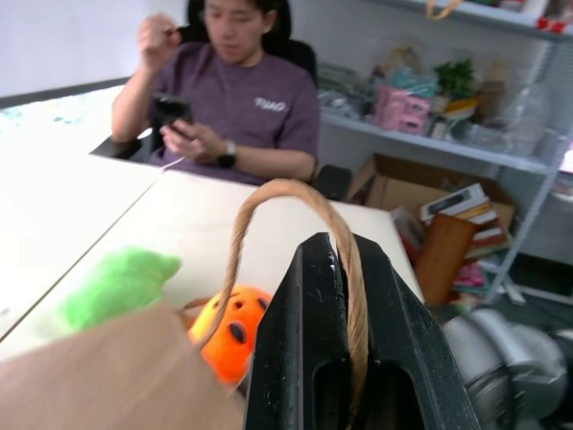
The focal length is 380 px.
From the camera's viewpoint, the farther of point (475, 323) and point (236, 10) is point (236, 10).
Weighing the person at (243, 96) against point (517, 409) for camera distance, the nearer is point (517, 409).
Depth-wise, of point (114, 342) and point (169, 49), the nearer is point (114, 342).
The distance from the camera to point (134, 81) is 36.7 in.
The distance from the camera to point (546, 8) is 50.7 in.
